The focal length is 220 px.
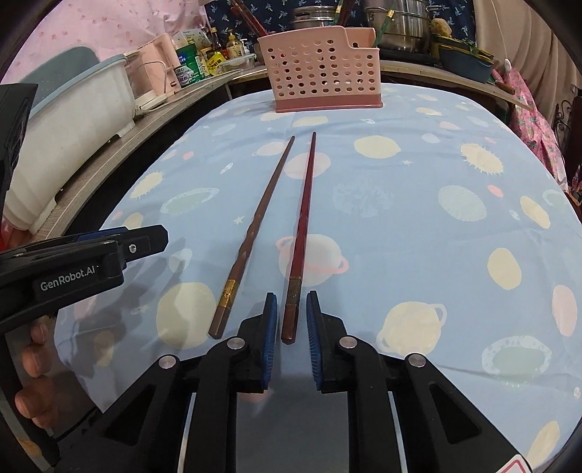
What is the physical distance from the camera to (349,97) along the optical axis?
297mm

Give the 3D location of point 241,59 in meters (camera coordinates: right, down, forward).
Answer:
(-0.195, -0.702, 0.626)

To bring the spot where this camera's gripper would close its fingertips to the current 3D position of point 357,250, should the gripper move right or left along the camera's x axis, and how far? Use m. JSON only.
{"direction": "right", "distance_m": 0.042}

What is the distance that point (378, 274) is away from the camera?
0.132 metres

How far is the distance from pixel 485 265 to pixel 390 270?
0.076 m

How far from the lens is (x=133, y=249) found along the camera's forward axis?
110 millimetres

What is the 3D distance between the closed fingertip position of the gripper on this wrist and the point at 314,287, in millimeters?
17

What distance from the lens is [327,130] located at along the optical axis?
0.259m

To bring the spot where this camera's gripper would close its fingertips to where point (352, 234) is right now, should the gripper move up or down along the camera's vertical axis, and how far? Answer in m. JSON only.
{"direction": "up", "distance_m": 0.044}

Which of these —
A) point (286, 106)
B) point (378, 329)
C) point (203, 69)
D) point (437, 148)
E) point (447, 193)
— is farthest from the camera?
point (203, 69)

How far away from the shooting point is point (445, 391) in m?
0.047

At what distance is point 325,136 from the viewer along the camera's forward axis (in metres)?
0.249

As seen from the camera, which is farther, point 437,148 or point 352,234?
point 437,148

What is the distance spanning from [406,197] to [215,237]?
0.161 meters

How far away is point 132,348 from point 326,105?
40.1 centimetres

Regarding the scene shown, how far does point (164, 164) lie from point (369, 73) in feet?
1.171

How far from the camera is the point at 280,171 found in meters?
0.217

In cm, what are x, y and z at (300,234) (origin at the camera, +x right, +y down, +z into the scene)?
(0.6, -0.7, 16.0)

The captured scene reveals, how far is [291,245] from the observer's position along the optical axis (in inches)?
6.23

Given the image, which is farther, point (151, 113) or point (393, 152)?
point (151, 113)

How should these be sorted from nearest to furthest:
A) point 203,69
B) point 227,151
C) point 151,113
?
1. point 227,151
2. point 151,113
3. point 203,69

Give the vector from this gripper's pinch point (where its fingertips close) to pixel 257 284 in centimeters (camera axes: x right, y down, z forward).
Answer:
(-2.4, -1.0, 1.5)

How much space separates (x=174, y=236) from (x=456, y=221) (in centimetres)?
24.3

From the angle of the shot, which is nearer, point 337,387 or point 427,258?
point 337,387

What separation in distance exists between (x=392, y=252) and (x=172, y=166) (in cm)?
31.8

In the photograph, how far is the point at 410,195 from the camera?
0.545 ft

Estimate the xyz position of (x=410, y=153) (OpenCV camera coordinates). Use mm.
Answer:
(125, -97, 203)
